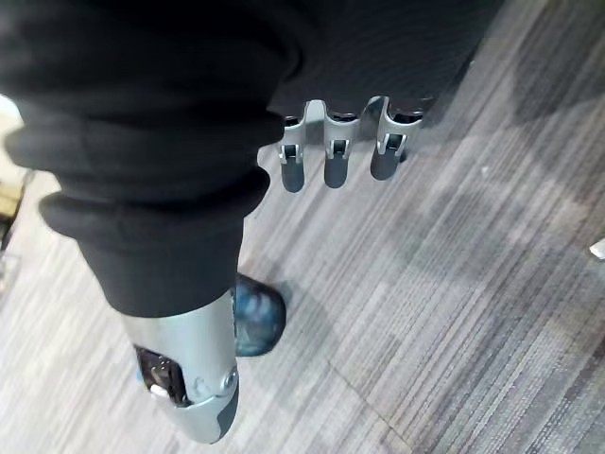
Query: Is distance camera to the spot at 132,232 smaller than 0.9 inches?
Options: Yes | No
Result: No
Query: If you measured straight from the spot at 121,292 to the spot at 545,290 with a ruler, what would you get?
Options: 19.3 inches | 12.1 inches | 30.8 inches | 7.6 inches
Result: 19.3 inches
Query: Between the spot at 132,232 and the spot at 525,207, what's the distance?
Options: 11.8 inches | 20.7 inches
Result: 20.7 inches
